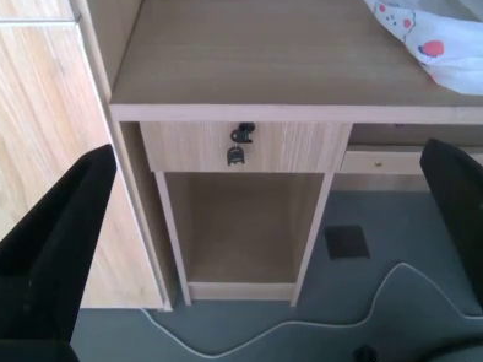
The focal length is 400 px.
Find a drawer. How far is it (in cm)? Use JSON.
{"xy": [293, 146], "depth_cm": 58.4}
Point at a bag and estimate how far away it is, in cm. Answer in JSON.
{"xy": [481, 28], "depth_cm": 47.5}
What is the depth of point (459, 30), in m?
0.485
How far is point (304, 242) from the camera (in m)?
0.844
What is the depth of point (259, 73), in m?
0.554
